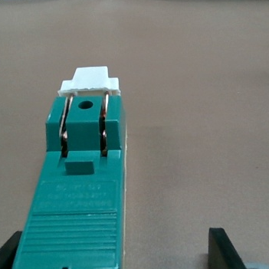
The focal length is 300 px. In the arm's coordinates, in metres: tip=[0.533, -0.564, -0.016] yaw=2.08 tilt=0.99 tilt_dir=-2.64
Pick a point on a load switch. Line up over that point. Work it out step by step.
Load switch: at (76, 202)
Where the gripper would land: (122, 235)
Offset right in the image ≈ -0.019 m
Offset up in the image ≈ -0.004 m
Image right, in the arm's axes = (cos(yaw), sin(yaw)) = (cos(2.08), sin(2.08)) = (-0.487, 0.873)
Image up, in the arm's axes = (-sin(yaw), cos(yaw)) = (-0.873, -0.487)
Move = offset right × image right + offset up × image up = -0.019 × (-0.487, 0.873) + (-0.004) × (-0.873, -0.487) = (0.013, -0.015) m
Goal = tip + move = (0.533, -0.564) + (0.013, -0.015) = (0.546, -0.579) m
Length of the move = √(0.013² + (-0.015)²) = 0.01985 m
Lined up before moving (within 0.02 m)? 0.01985 < 0.02, so yes
